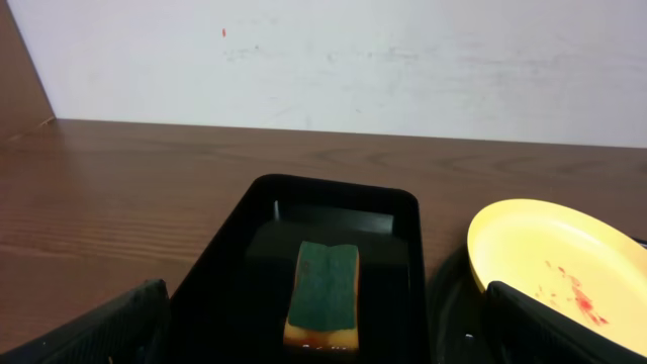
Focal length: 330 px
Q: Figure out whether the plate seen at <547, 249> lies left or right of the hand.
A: Right
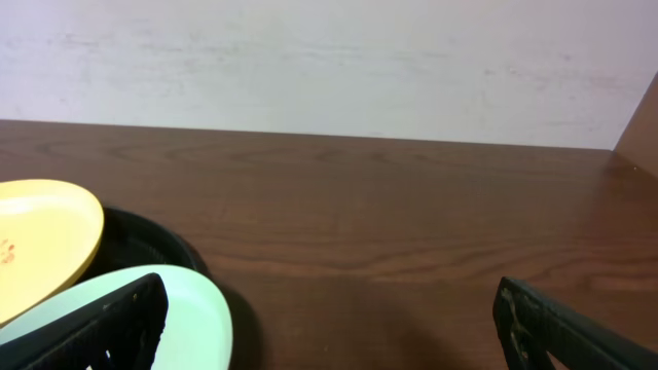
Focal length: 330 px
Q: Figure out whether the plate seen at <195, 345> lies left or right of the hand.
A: Left
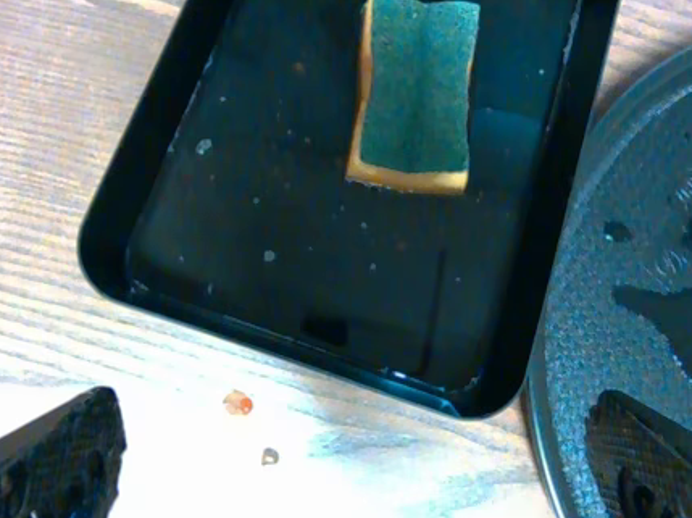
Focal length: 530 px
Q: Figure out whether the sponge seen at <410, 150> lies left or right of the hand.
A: Right
